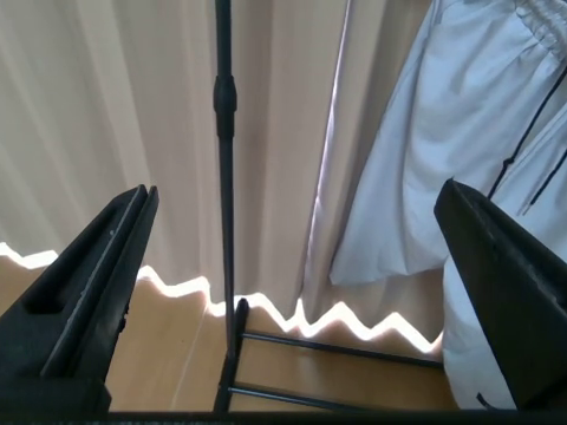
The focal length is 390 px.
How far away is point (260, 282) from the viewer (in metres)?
1.25

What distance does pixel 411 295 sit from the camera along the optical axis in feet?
3.64

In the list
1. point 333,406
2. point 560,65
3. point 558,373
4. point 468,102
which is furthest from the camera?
point 333,406

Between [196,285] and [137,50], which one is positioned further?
[196,285]

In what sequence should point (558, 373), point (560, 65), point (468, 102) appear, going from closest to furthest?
point (558, 373) < point (560, 65) < point (468, 102)

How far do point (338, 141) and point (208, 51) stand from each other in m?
0.30

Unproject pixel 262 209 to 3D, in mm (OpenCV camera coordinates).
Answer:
(-57, -9, 1026)

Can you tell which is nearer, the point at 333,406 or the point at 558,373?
the point at 558,373

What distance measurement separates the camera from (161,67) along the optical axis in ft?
2.47

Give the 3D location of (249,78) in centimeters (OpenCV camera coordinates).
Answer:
(-6.7, -26.2, 75.7)

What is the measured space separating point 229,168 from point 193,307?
737 millimetres

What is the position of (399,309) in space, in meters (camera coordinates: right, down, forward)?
(0.344, 0.290, 1.178)

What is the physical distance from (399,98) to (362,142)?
0.12 meters

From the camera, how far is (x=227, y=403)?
102.2 centimetres

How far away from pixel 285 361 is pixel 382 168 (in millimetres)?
651

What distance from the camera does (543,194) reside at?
1.740ft

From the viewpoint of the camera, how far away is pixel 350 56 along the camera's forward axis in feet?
2.11

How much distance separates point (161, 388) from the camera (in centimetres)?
105.2

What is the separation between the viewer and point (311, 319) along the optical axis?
1.20 meters

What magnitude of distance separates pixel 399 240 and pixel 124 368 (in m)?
0.83

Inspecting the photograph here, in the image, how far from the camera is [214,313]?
1233 mm

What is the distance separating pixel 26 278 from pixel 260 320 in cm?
81.8
